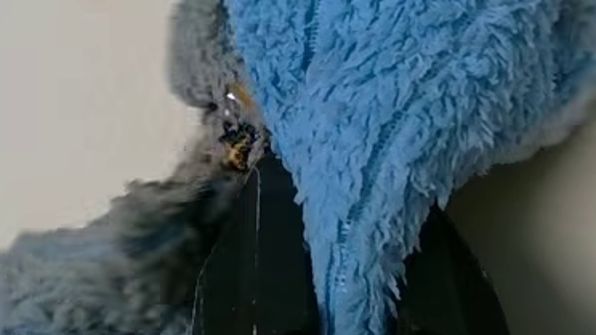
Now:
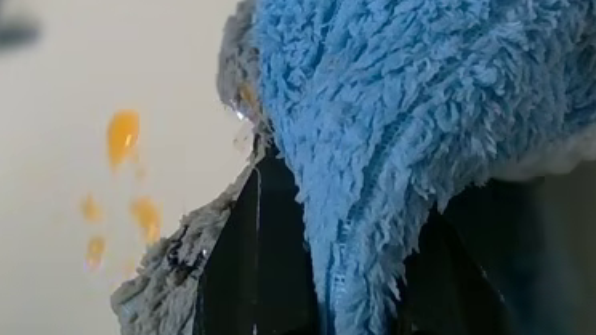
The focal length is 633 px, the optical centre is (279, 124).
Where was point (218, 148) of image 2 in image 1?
out of view
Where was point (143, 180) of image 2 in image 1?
out of view
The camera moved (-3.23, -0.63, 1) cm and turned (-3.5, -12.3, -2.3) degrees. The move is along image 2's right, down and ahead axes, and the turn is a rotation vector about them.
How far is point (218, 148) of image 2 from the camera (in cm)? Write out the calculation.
In image 1: out of view, so can't triangulate
Depth by eye ≈ 20.3 cm
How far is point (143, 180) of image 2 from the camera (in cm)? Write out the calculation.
In image 1: out of view, so can't triangulate
Depth by eye ≈ 22.6 cm
